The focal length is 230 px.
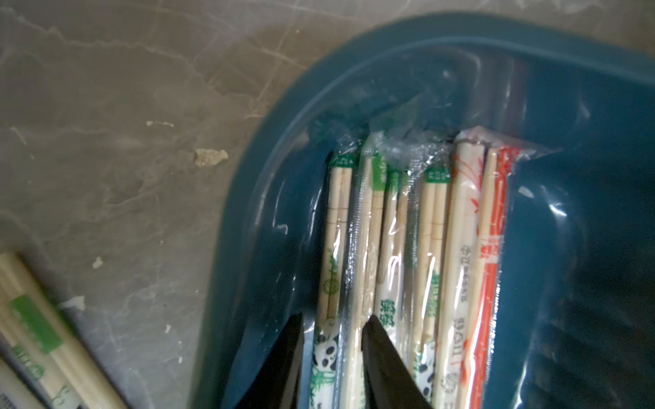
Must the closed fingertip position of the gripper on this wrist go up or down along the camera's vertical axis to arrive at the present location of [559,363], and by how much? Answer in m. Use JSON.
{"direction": "down", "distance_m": 0.030}

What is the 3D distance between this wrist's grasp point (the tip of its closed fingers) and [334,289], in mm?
15

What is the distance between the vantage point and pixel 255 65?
10.2 cm

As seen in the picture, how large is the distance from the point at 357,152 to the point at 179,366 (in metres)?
0.130

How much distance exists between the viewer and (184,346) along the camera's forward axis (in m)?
0.112

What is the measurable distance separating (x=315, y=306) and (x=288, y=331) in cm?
2.7

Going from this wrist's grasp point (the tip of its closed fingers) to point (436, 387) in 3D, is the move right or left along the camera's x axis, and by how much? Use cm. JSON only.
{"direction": "right", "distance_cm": 4.6}

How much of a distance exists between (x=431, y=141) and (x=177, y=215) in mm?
119

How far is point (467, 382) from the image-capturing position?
0.324ft

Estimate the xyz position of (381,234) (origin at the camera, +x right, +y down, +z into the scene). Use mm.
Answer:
(23, 14, 97)

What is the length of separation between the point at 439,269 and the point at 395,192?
1.41 inches

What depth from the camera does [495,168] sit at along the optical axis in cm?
9.7

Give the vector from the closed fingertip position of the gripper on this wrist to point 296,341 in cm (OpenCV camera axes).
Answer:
(-1.1, -0.5, -1.7)

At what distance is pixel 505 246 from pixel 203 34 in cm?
17.0

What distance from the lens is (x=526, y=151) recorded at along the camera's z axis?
0.338 feet

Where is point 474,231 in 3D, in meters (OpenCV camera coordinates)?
(0.062, 0.013, 0.097)

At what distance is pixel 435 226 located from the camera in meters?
0.097

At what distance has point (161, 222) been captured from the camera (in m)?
0.106

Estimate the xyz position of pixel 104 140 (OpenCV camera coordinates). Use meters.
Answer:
(-0.100, -0.024, 0.102)

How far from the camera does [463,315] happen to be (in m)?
0.097

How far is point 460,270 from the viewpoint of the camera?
9.7cm

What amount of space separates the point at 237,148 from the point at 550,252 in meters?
0.162
